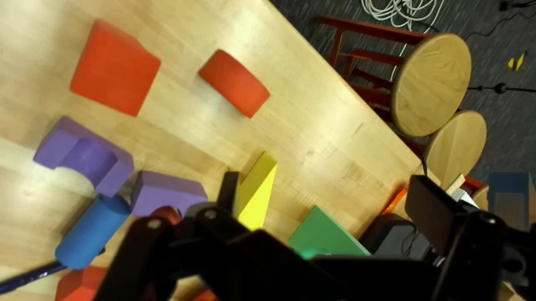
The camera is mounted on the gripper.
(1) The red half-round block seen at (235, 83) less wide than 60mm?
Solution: Yes.
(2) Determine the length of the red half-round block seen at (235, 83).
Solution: About 74mm, I think.
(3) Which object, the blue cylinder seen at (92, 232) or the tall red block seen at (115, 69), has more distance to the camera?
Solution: That's the blue cylinder.
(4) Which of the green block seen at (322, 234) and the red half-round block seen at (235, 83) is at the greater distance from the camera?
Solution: the green block
